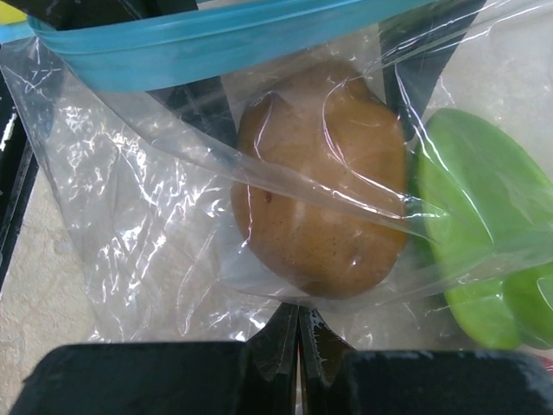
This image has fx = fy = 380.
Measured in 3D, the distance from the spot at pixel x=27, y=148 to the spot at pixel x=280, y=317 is 15 cm.
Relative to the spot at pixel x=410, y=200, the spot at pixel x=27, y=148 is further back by 8 cm.
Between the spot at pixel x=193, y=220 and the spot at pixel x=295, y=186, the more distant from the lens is the spot at pixel x=193, y=220.
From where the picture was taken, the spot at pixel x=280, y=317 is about 12 cm away.
